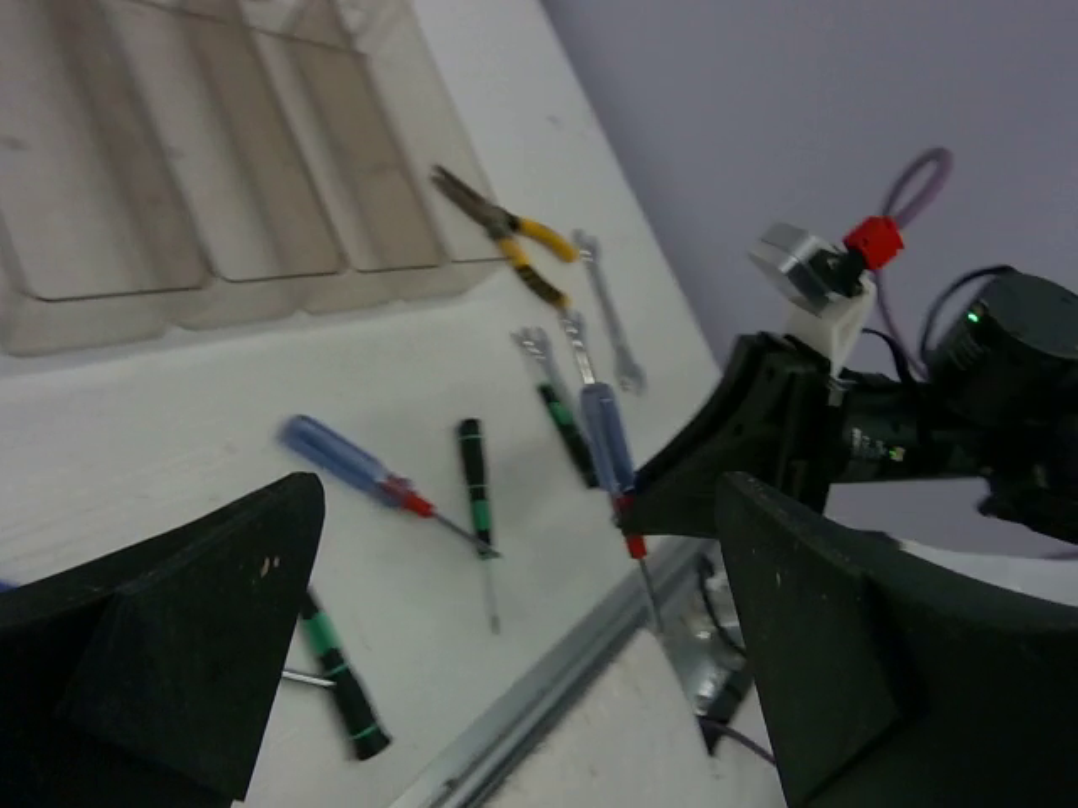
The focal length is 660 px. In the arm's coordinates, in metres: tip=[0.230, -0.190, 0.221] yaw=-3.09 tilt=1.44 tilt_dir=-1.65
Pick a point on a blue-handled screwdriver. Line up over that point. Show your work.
Blue-handled screwdriver: at (305, 436)
Spot straight below the gripper: (163, 620)
Gap right in the picture: about 0.046 m
Gap up in the picture: about 0.105 m
Picture right, in the arm's axes = (cos(yaw), sin(yaw)) = (cos(-3.09), sin(-3.09)) = (-0.999, -0.052)
Picture up, in the arm's axes = (-sin(yaw), cos(yaw)) = (0.052, -0.999)
Move = gap right * picture right + gap up * picture up = 0.046 * (-0.999, -0.052) + 0.105 * (0.052, -0.999) = (-0.040, -0.107) m
Goal = tip + move = (0.230, -0.190) + (-0.040, -0.107) = (0.190, -0.297) m
Length of the move = sqrt((-0.040)^2 + (-0.107)^2) = 0.114 m
Lined up already (within 0.02 m)? 0.114 >= 0.02, so no
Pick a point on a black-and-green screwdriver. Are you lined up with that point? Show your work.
Black-and-green screwdriver: at (469, 430)
Spot straight below the gripper: (163, 620)
Gap right in the picture: about 0.161 m
Gap up in the picture: about 0.152 m
Picture right, in the arm's axes = (cos(yaw), sin(yaw)) = (cos(-3.09), sin(-3.09)) = (-0.999, -0.052)
Picture up, in the arm's axes = (-sin(yaw), cos(yaw)) = (0.052, -0.999)
Move = gap right * picture right + gap up * picture up = 0.161 * (-0.999, -0.052) + 0.152 * (0.052, -0.999) = (-0.153, -0.160) m
Goal = tip + move = (0.230, -0.190) + (-0.153, -0.160) = (0.077, -0.350) m
Length of the move = sqrt((-0.153)^2 + (-0.160)^2) = 0.221 m
Lined up (within 0.02 m)? 0.221 >= 0.02, so no
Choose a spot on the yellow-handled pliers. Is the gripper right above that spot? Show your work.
Yellow-handled pliers: at (496, 219)
Spot straight below the gripper: (163, 620)
Gap right in the picture: about 0.168 m
Gap up in the picture: about 0.350 m
Picture right, in the arm's axes = (cos(yaw), sin(yaw)) = (cos(-3.09), sin(-3.09)) = (-0.999, -0.052)
Picture up, in the arm's axes = (-sin(yaw), cos(yaw)) = (0.052, -0.999)
Move = gap right * picture right + gap up * picture up = 0.168 * (-0.999, -0.052) + 0.350 * (0.052, -0.999) = (-0.150, -0.358) m
Goal = tip + move = (0.230, -0.190) + (-0.150, -0.358) = (0.080, -0.548) m
Length of the move = sqrt((-0.150)^2 + (-0.358)^2) = 0.388 m
Lined up (within 0.02 m)? 0.388 >= 0.02, so no
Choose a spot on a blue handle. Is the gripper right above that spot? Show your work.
Blue handle: at (612, 458)
Spot straight below the gripper: (163, 620)
Gap right in the picture: about 0.155 m
Gap up in the picture: about 0.087 m
Picture right, in the arm's axes = (cos(yaw), sin(yaw)) = (cos(-3.09), sin(-3.09)) = (-0.999, -0.052)
Picture up, in the arm's axes = (-sin(yaw), cos(yaw)) = (0.052, -0.999)
Move = gap right * picture right + gap up * picture up = 0.155 * (-0.999, -0.052) + 0.087 * (0.052, -0.999) = (-0.150, -0.095) m
Goal = tip + move = (0.230, -0.190) + (-0.150, -0.095) = (0.080, -0.285) m
Length of the move = sqrt((-0.150)^2 + (-0.095)^2) = 0.178 m
Lined up (within 0.02 m)? 0.178 >= 0.02, so no
